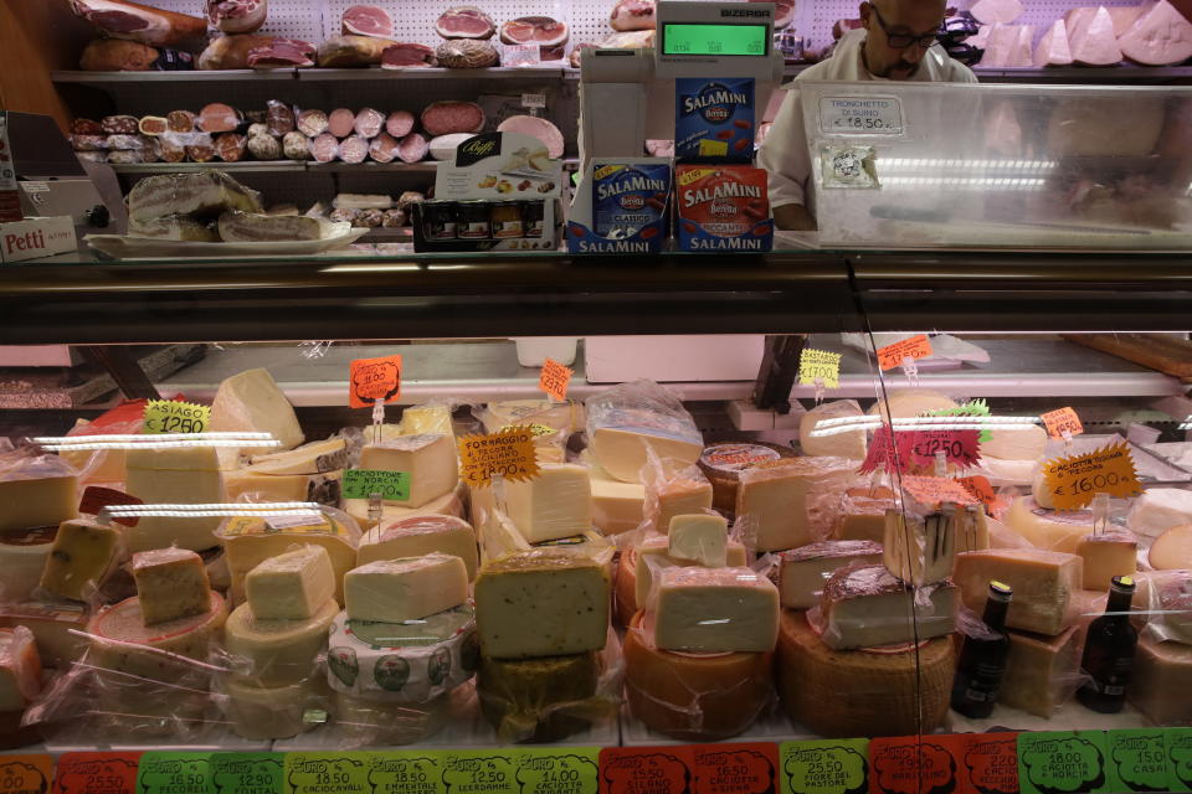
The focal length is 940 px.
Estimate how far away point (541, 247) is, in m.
1.391
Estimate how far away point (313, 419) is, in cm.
205.1
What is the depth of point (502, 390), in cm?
210.7
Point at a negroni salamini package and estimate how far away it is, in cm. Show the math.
Position in the image: (723, 209)
Endpoints: (676, 184), (772, 231)
Apparent size = √((772 - 676)² + (231 - 184)²) = 107 px
Actual size ≈ 15.5 cm
Depth = focal length × actual size / apparent size = 940 × 15.5 / 107 = 136.2 cm
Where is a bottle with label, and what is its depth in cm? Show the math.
Position in the image: (1109, 651)
Endpoints: (1099, 711), (1124, 576)
Apparent size = √((1124 - 1099)² + (711 - 576)²) = 137 px
Actual size ≈ 21.4 cm
Depth = focal length × actual size / apparent size = 940 × 21.4 / 137 = 146.8 cm
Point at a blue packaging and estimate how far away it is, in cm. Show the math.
Position in the image: (714, 119)
Endpoints: (713, 161), (714, 78)
Apparent size = √((714 - 713)² + (161 - 78)²) = 83 px
Actual size ≈ 12.2 cm
Depth = focal length × actual size / apparent size = 940 × 12.2 / 83 = 138.2 cm
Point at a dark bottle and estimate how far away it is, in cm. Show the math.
Position in the image: (984, 658)
Endpoints: (969, 716), (1003, 583)
Apparent size = √((1003 - 969)² + (716 - 583)²) = 137 px
Actual size ≈ 21.0 cm
Depth = focal length × actual size / apparent size = 940 × 21.0 / 137 = 144.1 cm
